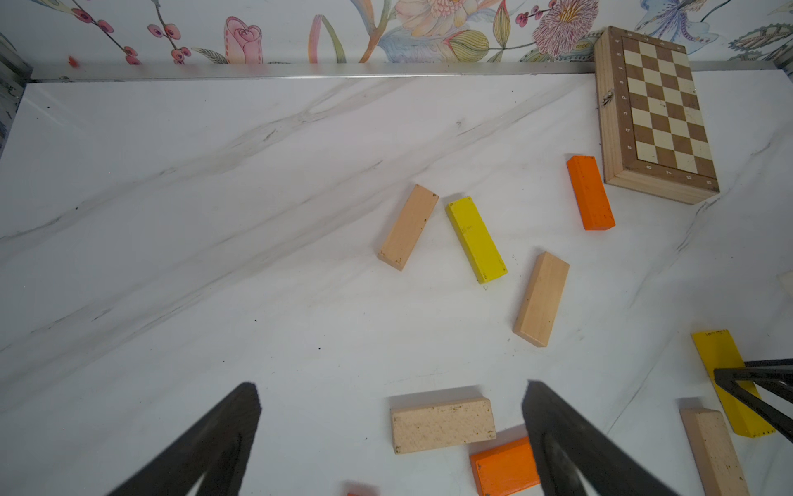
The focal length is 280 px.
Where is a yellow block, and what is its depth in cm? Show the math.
Location: (480, 249)
Opposite edges: (458, 200), (494, 279)
Size in the image = √((494 − 458)² + (279 − 200)²) = 87 px
Actual size ≈ 8.7 cm
Depth = focal length × actual size / size in the image = 280 × 8.7 / 87 = 28.0 cm
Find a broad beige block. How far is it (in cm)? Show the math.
Location: (455, 422)
Opposite edges: (392, 432), (493, 418)
Size in the image = √((493 − 392)² + (432 − 418)²) = 102 px
Actual size ≈ 8.8 cm
Depth = focal length × actual size / size in the image = 280 × 8.8 / 102 = 24.2 cm
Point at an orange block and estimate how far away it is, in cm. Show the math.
Location: (582, 166)
Opposite edges: (580, 155), (601, 229)
Size in the image = √((601 − 580)² + (229 − 155)²) = 77 px
Actual size ≈ 9.0 cm
Depth = focal length × actual size / size in the image = 280 × 9.0 / 77 = 32.7 cm
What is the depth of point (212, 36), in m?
0.348
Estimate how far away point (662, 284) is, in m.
0.315
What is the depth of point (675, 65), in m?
0.396
